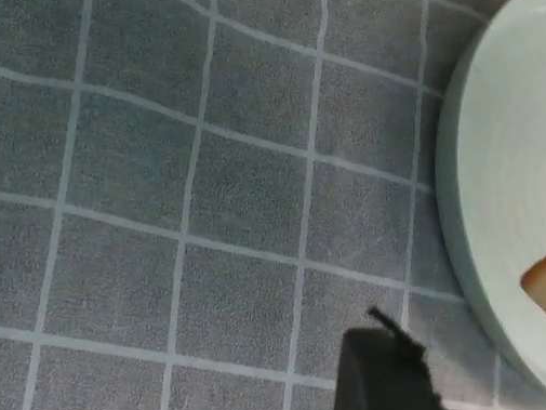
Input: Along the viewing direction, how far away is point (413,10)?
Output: Close to 41.7 cm.
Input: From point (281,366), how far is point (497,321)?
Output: Somewhere around 8.7 cm.
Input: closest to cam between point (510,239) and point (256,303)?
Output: It looks like point (256,303) is nearer.
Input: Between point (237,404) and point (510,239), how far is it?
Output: Around 13.4 cm, point to point.
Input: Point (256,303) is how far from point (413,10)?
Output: Best guess: 14.8 cm.
